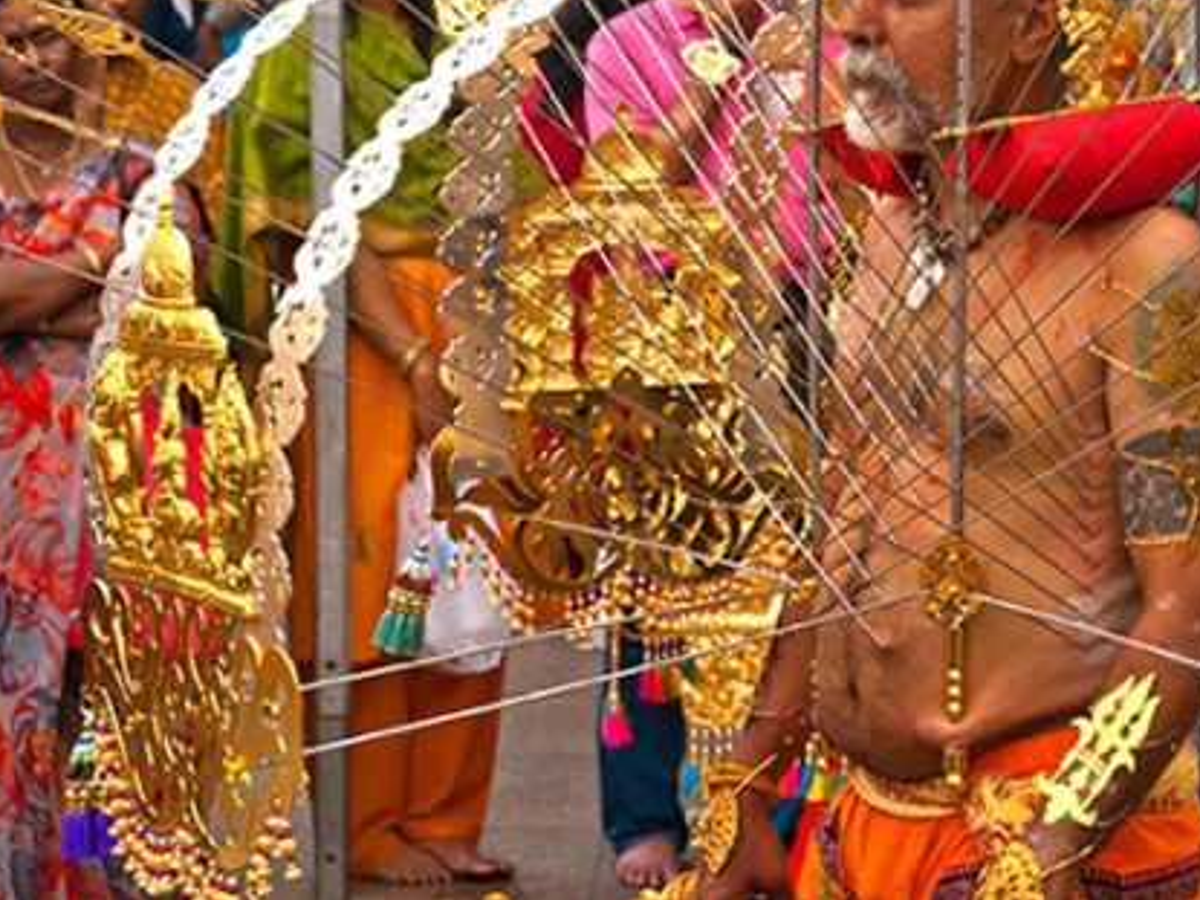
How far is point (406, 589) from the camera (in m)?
3.61
